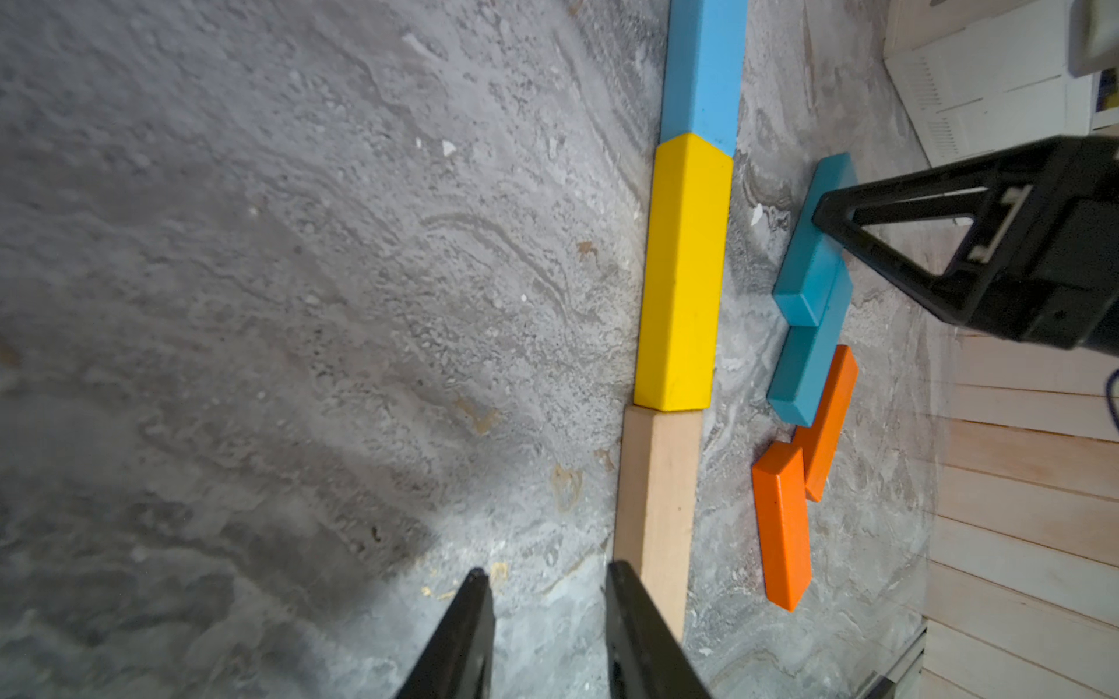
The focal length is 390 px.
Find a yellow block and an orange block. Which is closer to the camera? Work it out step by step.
Yellow block: pixel (693, 168), depth ≈ 13.3 cm
Orange block: pixel (778, 469), depth ≈ 20.0 cm
Compare the depths: 13.3 < 20.0
Closer to the camera: yellow block
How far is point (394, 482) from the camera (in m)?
0.097
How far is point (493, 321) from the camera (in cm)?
11.0
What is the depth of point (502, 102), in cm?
10.6
